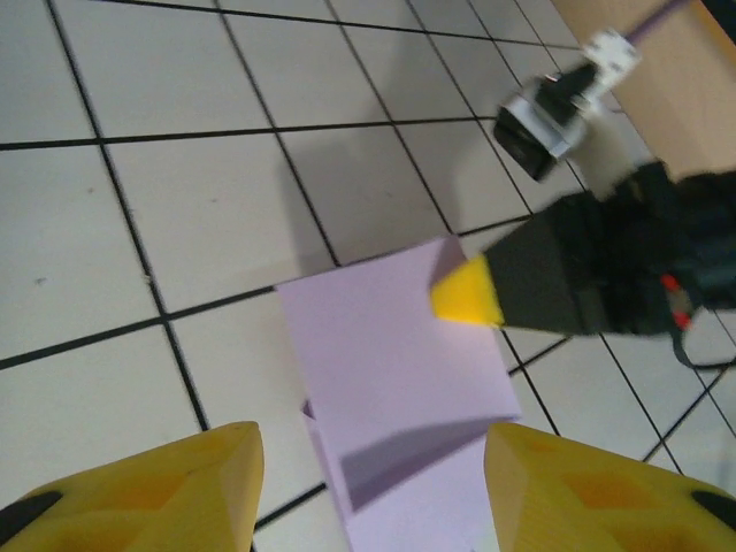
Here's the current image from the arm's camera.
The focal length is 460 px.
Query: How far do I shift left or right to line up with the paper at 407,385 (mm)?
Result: Close to 18 millimetres right.
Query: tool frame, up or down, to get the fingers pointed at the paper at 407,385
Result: Move down.
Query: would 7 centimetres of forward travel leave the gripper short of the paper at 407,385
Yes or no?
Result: Yes
